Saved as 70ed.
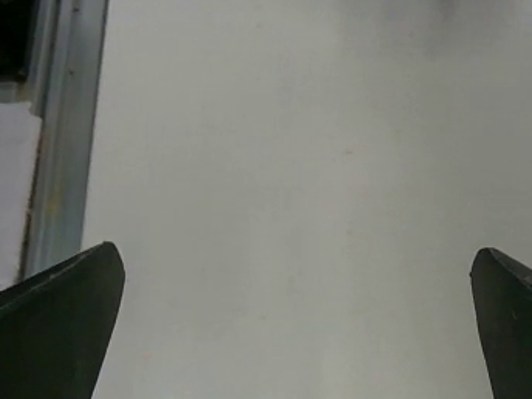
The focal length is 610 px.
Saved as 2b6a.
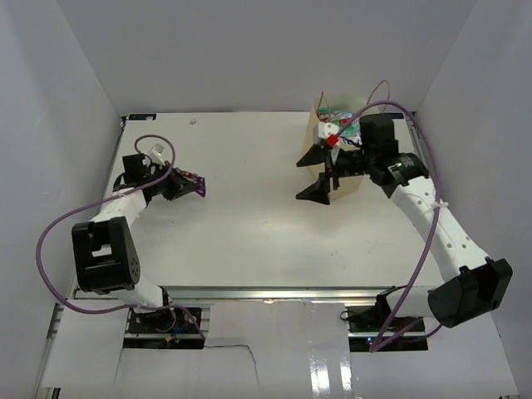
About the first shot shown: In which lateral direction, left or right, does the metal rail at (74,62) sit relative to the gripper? The metal rail at (74,62) is positioned to the gripper's left.
